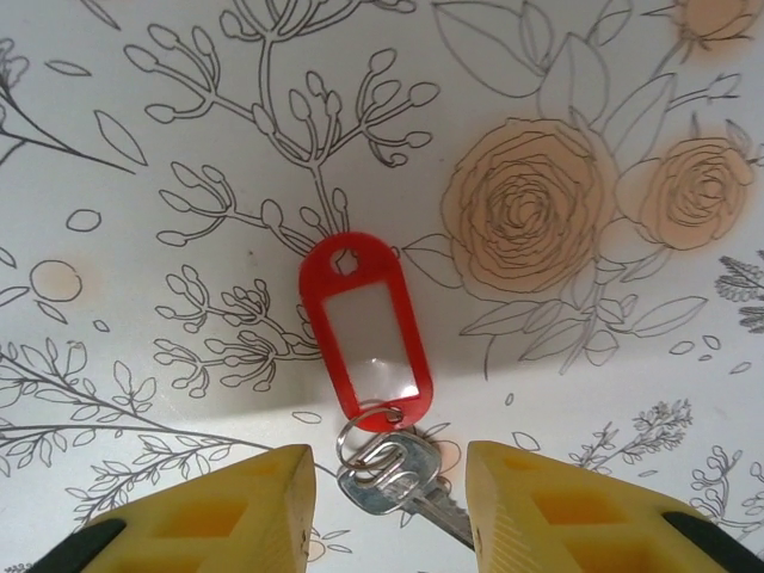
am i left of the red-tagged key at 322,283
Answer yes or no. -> no
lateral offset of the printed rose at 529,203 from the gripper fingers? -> 3.0 centimeters to the right
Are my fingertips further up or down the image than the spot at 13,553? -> up
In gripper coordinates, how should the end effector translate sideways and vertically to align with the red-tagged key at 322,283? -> 1.4 centimeters to the left, 3.1 centimeters up
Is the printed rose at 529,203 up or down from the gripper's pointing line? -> up
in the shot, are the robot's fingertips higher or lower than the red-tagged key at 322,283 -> lower
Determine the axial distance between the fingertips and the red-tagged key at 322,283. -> 2.0 centimeters
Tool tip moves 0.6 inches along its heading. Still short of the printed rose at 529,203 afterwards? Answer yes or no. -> yes
